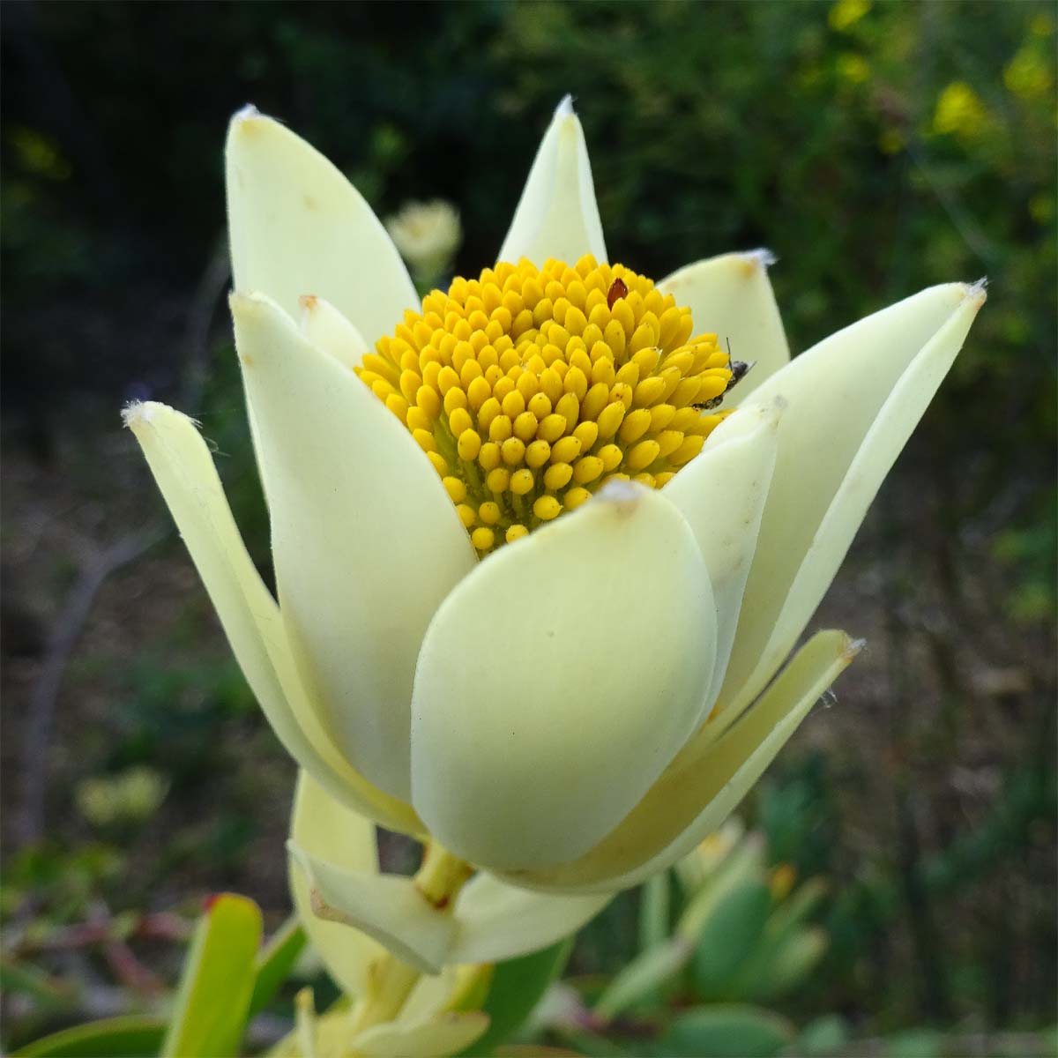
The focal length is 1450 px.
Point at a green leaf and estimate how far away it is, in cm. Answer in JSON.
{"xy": [730, 937], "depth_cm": 12.8}
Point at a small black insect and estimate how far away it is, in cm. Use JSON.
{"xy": [732, 381], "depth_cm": 8.2}
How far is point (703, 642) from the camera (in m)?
0.067
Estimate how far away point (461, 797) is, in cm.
7.0
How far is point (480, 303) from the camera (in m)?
0.079
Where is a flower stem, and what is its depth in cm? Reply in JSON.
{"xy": [388, 966], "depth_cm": 8.4}
